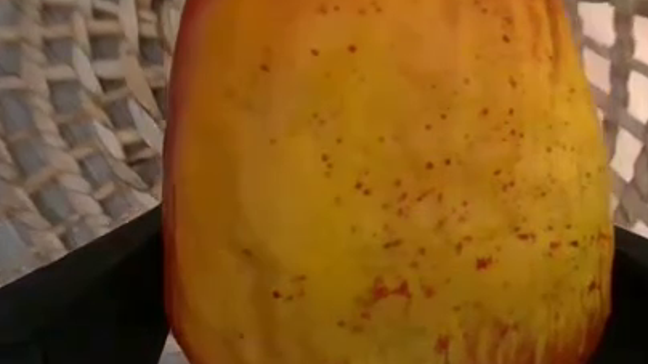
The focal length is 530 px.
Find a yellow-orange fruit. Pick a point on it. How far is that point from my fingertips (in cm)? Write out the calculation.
Where the fingertips would meet: at (369, 218), depth ≈ 10.9 cm
Yellow-orange fruit: at (385, 143), depth ≈ 6.5 cm
Ahead = object depth − fingertip depth = 6.5 − 10.9 = -4.4 cm
Right of the fingertips ≈ -0.2 cm
Down from the fingertips ≈ -1.7 cm
Distance = √(ahead² + right² + down²) = √((-4.4)² + (-0.2)² + (-1.7)²) = 4.7 cm
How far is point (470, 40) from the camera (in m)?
0.067
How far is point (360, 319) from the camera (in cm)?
6.6
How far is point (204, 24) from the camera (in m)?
0.072
